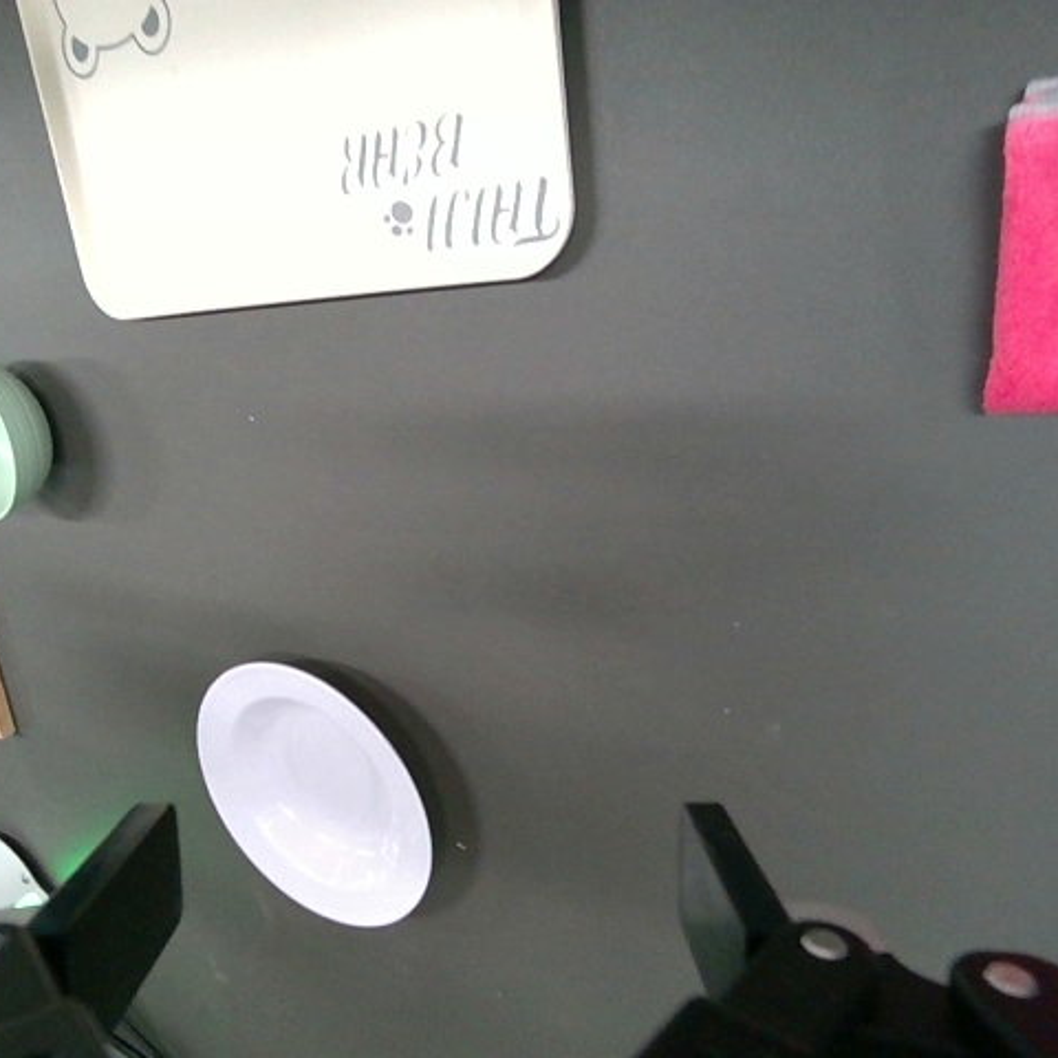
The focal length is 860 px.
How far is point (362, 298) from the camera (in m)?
0.504
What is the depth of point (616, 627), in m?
0.487
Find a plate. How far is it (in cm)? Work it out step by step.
Position in the image: (314, 794)
Edges: (227, 673), (403, 919)
Apparent span = sqrt((403 - 227)^2 + (919 - 673)^2) = 302 px
Actual span: about 21.8 cm
Distance = focal length * actual span / apparent span = 860 * 21.8 / 302 = 62.1 cm
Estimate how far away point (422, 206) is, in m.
0.464
